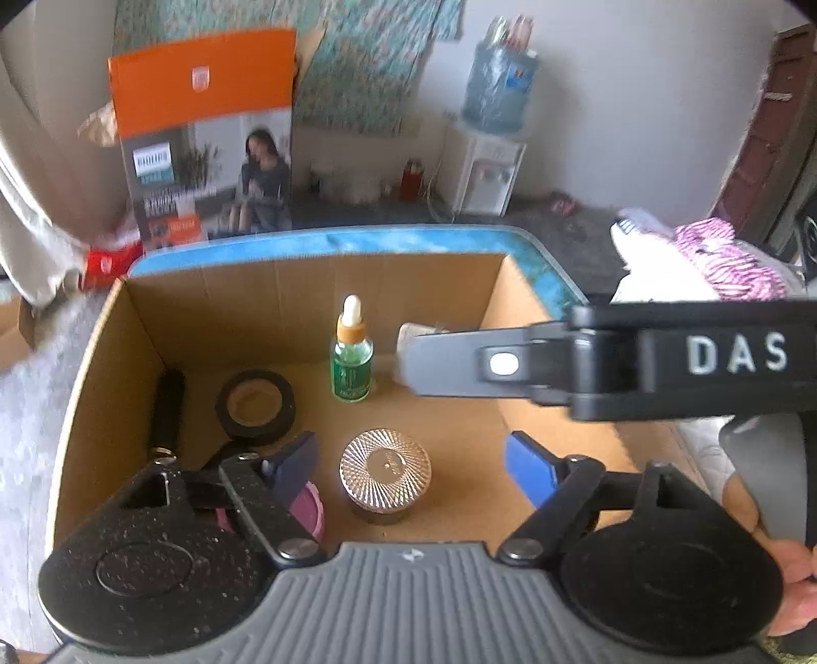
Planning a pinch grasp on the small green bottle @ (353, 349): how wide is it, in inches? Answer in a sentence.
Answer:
The small green bottle @ (353, 349) measures 1.3 inches across.
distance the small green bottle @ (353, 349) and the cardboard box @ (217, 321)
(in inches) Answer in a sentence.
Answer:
In the real scene, the small green bottle @ (353, 349) and the cardboard box @ (217, 321) are separated by 4.6 inches, point to point.
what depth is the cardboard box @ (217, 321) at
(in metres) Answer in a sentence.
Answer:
Along the camera's viewing axis, the cardboard box @ (217, 321) is 0.284 metres out.
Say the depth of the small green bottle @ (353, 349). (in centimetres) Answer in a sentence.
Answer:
The small green bottle @ (353, 349) is at a depth of 28.8 centimetres.
